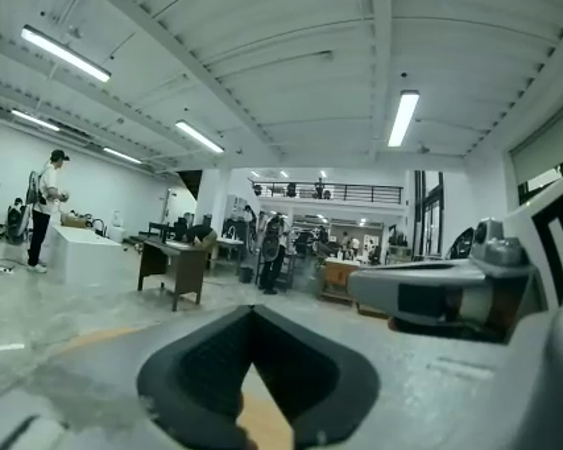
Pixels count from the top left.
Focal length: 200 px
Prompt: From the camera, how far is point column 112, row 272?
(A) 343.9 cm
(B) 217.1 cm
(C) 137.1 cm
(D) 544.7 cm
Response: B

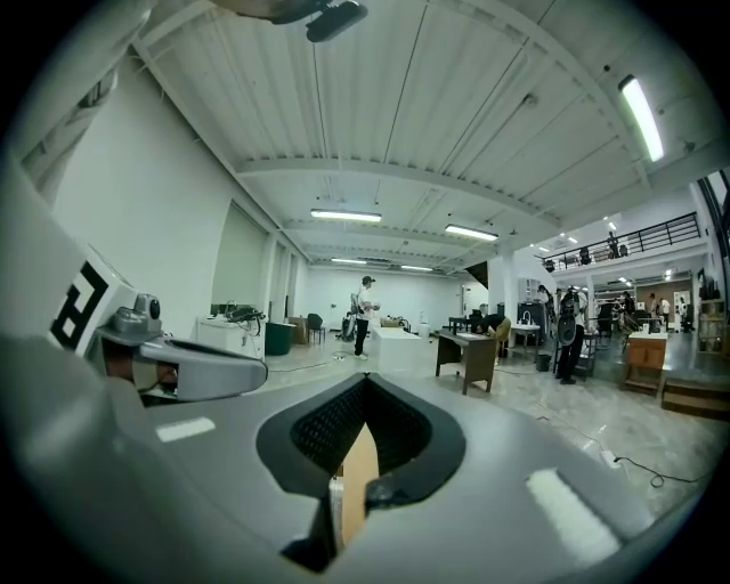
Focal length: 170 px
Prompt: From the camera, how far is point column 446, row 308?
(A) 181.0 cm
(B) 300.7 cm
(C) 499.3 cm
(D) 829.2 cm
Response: C

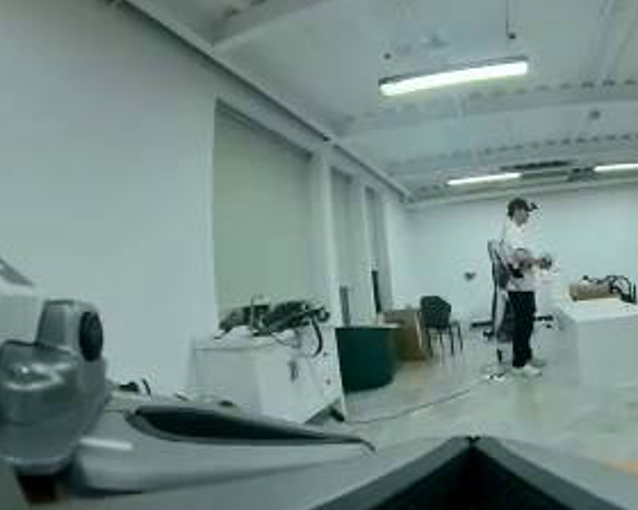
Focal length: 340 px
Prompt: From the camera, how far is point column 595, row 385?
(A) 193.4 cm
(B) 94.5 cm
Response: A

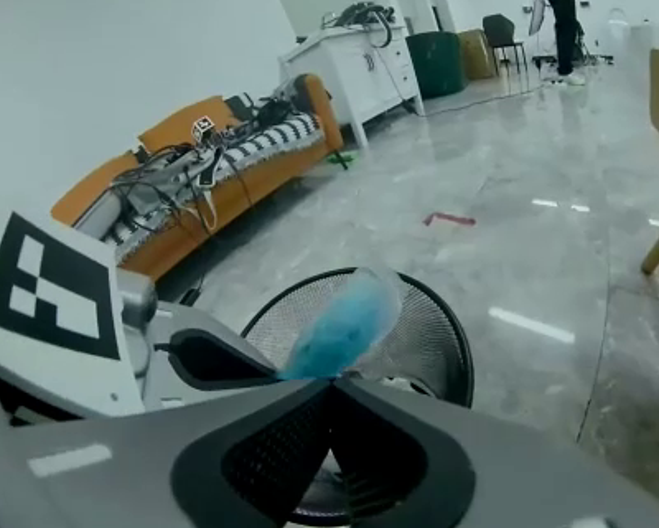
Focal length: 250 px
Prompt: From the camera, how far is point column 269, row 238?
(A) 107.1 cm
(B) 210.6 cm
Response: A

